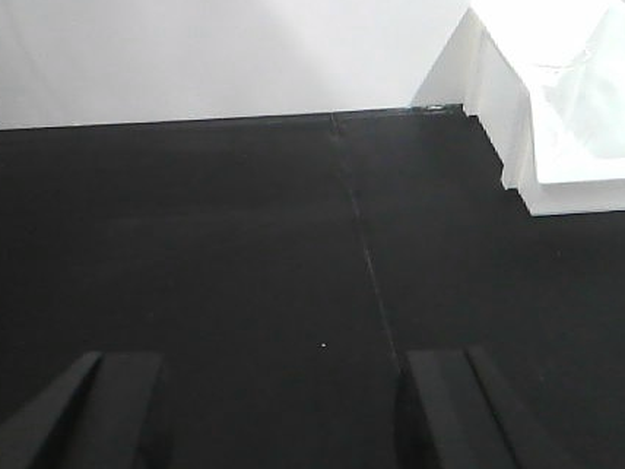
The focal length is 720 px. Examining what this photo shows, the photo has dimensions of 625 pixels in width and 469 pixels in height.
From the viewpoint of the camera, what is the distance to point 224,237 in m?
0.624

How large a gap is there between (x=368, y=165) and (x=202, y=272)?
21.2cm

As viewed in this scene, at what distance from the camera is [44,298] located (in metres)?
0.566

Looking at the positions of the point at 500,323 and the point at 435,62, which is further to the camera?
the point at 435,62

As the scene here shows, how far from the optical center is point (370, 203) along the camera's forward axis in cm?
66.1

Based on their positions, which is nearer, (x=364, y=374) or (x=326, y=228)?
(x=364, y=374)

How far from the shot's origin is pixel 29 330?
1.768 feet

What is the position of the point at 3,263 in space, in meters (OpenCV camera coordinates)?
(-0.258, 0.024, 0.597)

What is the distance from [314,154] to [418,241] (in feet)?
0.532

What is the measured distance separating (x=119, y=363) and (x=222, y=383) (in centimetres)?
40.4

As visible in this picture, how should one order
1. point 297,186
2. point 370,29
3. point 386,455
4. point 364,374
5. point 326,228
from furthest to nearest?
point 370,29
point 297,186
point 326,228
point 364,374
point 386,455

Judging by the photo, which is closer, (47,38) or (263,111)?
(47,38)

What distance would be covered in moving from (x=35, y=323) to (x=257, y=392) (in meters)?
0.183

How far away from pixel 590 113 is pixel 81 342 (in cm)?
53.9

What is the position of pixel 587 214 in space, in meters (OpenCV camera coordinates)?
(0.243, -0.018, 0.648)

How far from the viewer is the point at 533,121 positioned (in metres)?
0.594

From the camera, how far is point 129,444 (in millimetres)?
91

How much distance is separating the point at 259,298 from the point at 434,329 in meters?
0.136

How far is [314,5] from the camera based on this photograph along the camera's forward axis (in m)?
0.714

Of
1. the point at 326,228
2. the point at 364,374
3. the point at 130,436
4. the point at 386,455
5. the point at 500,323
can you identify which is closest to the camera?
the point at 130,436

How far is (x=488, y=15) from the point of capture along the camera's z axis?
72.0 centimetres

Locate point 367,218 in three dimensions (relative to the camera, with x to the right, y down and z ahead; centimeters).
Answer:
(4.9, -1.5, 64.6)

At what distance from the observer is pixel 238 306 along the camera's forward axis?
56.0 centimetres
